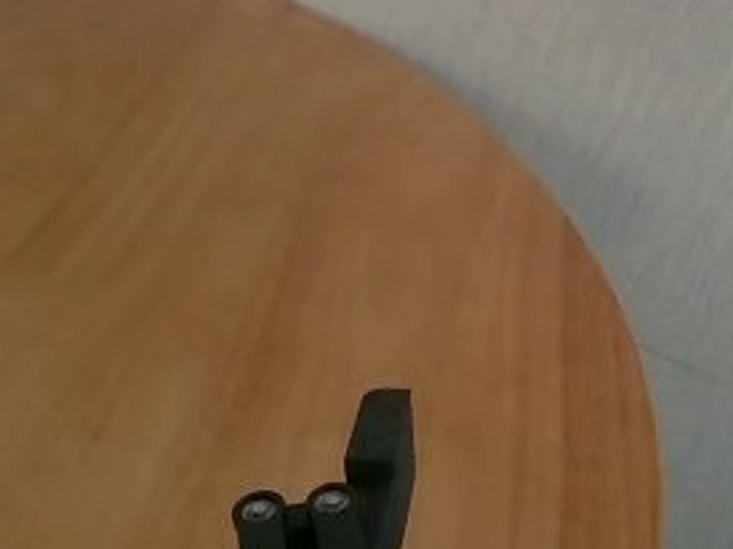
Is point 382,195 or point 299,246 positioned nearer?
point 299,246

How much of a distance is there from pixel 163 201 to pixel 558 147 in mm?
240

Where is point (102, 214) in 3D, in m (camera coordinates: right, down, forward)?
(-0.096, -0.023, 0.412)

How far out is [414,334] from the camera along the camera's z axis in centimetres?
39.7

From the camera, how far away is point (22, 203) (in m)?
0.406

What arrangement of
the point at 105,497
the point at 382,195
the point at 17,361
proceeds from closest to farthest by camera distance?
1. the point at 105,497
2. the point at 17,361
3. the point at 382,195

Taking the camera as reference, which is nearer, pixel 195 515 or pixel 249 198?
pixel 195 515

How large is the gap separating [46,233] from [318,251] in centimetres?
9.7

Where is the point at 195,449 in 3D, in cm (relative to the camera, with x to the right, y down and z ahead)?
(-4.9, 5.1, 33.5)

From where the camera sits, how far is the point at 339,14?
0.592 meters

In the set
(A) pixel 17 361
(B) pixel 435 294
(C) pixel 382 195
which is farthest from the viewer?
(C) pixel 382 195

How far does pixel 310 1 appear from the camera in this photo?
0.595m

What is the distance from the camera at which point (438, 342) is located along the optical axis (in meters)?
0.395

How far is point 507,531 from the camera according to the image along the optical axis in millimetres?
333

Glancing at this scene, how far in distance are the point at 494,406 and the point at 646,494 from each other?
0.060 m

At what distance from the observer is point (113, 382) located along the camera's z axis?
0.349 metres

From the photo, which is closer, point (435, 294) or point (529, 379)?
point (529, 379)

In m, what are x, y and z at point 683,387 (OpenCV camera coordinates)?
(0.189, 0.069, 0.619)

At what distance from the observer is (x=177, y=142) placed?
1.509ft

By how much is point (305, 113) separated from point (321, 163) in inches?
1.71

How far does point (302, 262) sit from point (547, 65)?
0.699ft

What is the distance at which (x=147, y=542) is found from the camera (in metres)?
0.307

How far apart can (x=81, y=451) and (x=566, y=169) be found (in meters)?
0.335
